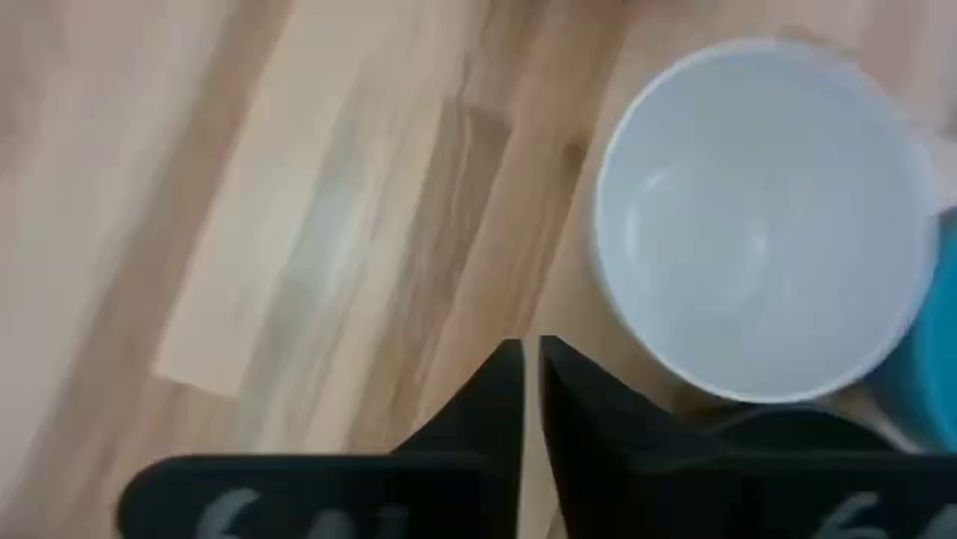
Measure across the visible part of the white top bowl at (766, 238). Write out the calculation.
Physical span ≈ 15.8 cm
Edges: (764, 41), (764, 402)
Span in the image = 402 − 41 = 361 px
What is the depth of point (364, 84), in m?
0.26
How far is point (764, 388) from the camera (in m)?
0.22
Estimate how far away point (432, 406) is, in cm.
25.6
